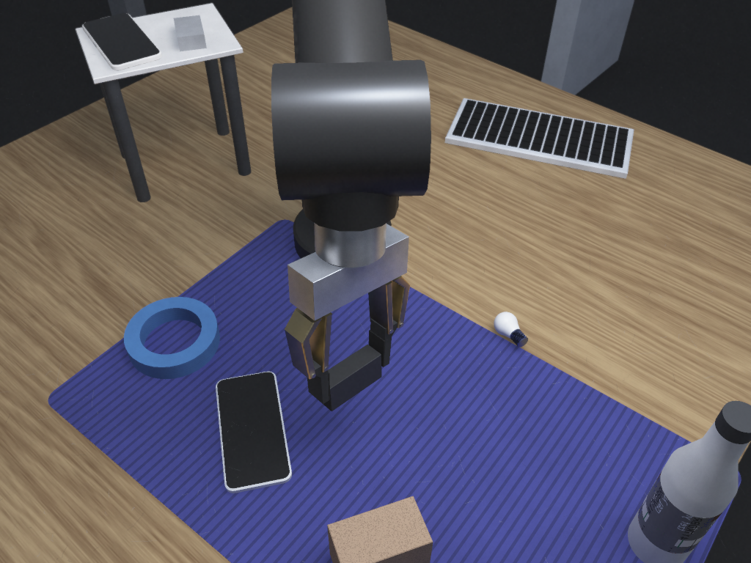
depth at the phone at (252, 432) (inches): 32.0
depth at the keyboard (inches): 47.4
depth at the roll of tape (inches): 34.0
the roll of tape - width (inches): 4.4
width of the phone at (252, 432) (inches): 2.9
